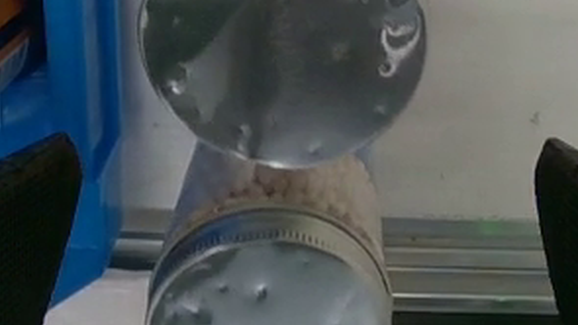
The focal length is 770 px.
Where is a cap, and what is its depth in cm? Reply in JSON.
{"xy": [283, 4], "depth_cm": 14.8}
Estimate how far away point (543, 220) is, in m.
0.141
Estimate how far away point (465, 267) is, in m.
0.353
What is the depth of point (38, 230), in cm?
13.1
